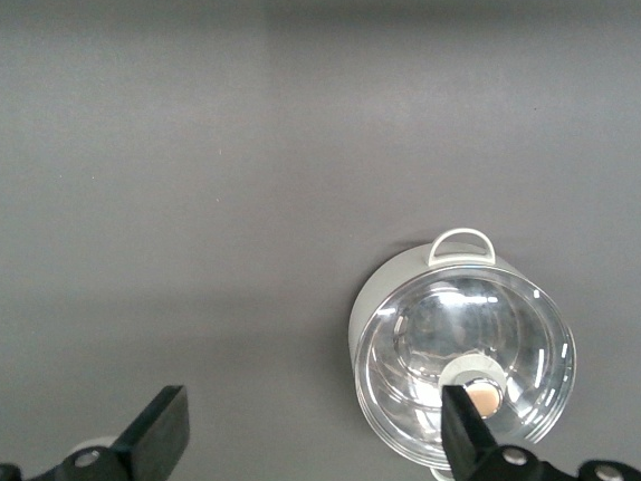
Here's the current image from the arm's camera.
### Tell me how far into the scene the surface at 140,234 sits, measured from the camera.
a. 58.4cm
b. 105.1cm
a

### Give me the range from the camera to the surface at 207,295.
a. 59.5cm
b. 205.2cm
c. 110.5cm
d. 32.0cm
a

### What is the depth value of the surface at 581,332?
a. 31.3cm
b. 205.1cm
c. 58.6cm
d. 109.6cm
c

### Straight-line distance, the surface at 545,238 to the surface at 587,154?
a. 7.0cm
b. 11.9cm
b

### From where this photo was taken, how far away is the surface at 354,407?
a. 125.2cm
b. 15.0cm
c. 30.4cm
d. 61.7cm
d

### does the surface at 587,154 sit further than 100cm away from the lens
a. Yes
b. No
b

